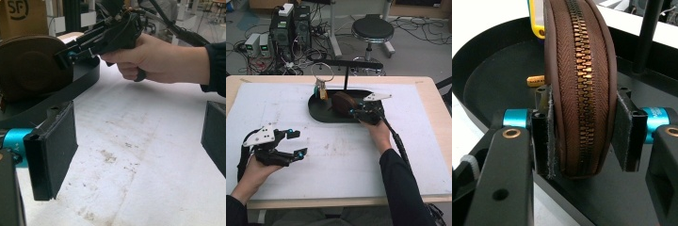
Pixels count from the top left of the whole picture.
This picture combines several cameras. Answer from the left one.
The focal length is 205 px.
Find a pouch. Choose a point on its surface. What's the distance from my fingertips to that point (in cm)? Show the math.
Where the fingertips would meet: at (138, 126), depth ≈ 11.4 cm
Pouch: at (30, 68), depth ≈ 28.4 cm
Ahead = object depth - fingertip depth = 28.4 - 11.4 = 17.0 cm
Right of the fingertips ≈ -13.6 cm
Down from the fingertips ≈ -7.0 cm
Distance = sqrt(ahead^2 + right^2 + down^2) = sqrt(17.0^2 + (-13.6)^2 + (-7.0)^2) = 22.9 cm
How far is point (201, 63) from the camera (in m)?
0.323
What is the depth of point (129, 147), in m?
0.244
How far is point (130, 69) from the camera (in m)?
0.343
